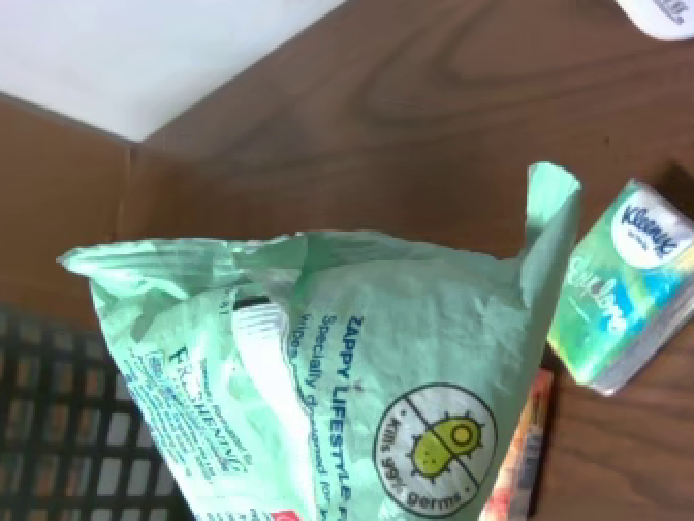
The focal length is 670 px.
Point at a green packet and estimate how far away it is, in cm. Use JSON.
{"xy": [647, 265], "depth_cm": 25.5}
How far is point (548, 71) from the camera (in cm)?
35.4
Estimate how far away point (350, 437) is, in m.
0.07
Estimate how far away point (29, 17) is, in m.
0.66
